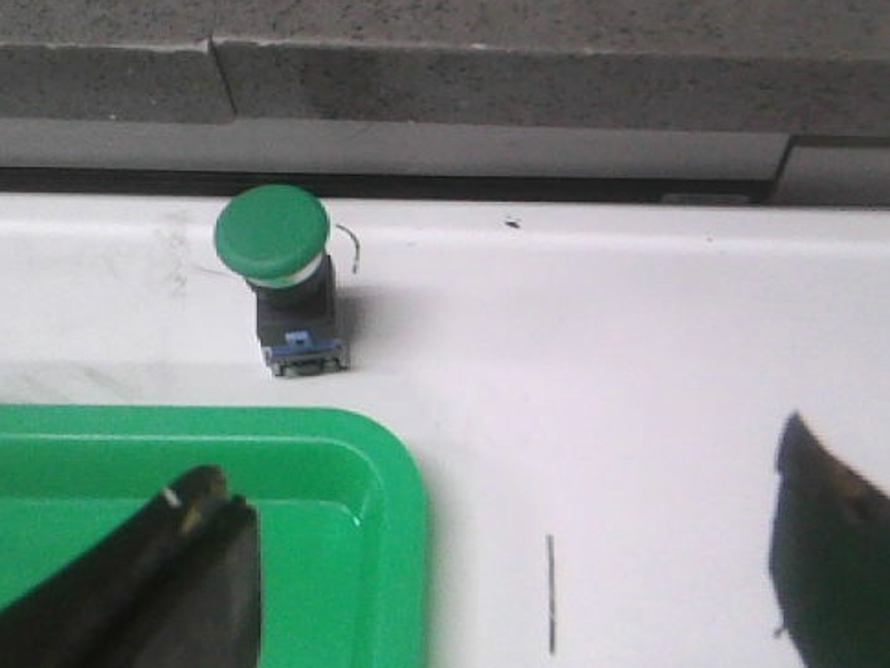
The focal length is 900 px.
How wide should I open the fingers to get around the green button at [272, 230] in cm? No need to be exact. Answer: Roughly 4 cm.
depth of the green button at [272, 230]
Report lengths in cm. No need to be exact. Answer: Roughly 30 cm from the viewpoint.
